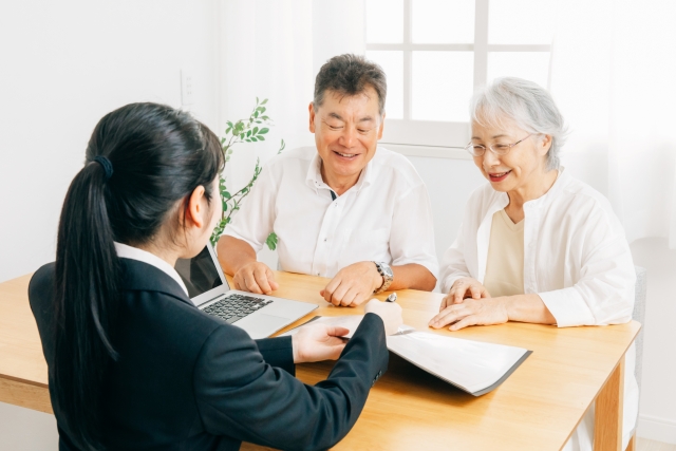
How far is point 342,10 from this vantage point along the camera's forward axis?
2.98m

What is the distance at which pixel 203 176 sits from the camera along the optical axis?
104 cm

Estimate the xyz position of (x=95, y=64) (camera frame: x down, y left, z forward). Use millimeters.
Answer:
(-597, 902, 2723)

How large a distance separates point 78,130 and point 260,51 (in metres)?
0.91

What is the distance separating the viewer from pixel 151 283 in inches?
38.6

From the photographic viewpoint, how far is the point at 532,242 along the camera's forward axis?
1.85m

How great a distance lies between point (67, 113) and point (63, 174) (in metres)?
0.22

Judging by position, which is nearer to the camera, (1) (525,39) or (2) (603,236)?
(2) (603,236)

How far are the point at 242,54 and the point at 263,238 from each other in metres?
1.23

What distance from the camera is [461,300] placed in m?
1.68

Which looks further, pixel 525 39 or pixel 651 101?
pixel 525 39

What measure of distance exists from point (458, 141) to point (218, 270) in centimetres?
152

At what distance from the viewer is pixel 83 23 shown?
2.66 m

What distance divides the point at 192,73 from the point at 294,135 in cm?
53

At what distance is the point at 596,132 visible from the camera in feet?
8.34

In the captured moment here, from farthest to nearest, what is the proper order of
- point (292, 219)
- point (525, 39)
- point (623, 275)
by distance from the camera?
point (525, 39) > point (292, 219) > point (623, 275)

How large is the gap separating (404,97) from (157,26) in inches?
42.4

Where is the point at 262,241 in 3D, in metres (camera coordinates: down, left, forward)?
(0.05, 0.24, 2.32)

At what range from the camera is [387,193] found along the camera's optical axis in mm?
2172

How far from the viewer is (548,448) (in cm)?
110

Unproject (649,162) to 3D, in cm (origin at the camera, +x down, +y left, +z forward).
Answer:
(-21, -104, 245)

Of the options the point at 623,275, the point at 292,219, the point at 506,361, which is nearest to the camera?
the point at 506,361

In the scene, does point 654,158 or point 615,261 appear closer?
point 615,261
